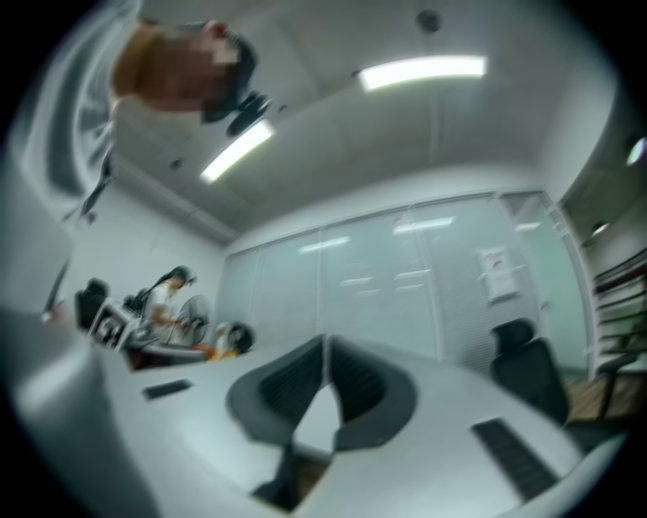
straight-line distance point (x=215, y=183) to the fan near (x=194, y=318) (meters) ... 2.3
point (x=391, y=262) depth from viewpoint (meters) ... 1.5
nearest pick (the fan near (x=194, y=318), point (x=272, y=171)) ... fan near (x=194, y=318)
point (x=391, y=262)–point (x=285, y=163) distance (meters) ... 2.5
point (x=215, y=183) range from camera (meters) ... 2.1
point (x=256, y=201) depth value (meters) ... 3.2
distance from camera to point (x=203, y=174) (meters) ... 1.6
